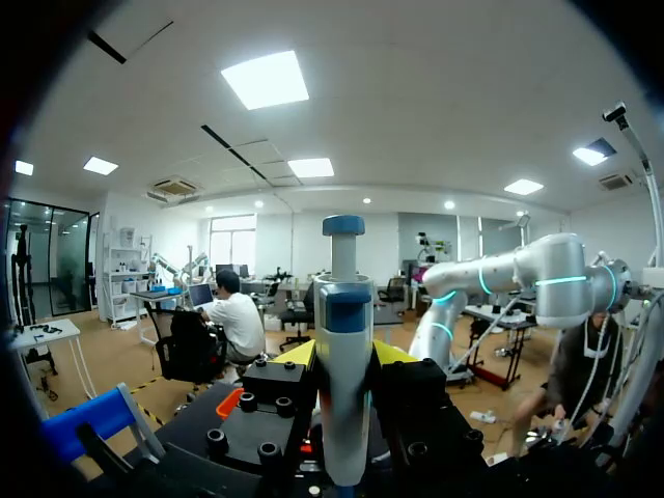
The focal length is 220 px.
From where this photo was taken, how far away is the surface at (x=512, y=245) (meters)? 5.167 meters
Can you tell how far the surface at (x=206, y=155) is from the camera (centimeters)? 225.9 centimeters
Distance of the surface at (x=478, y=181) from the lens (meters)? 3.093 meters
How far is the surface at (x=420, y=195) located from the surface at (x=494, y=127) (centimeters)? 241.4 centimeters
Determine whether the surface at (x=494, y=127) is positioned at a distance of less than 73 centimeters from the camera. Nope
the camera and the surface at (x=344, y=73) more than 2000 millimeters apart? Nope
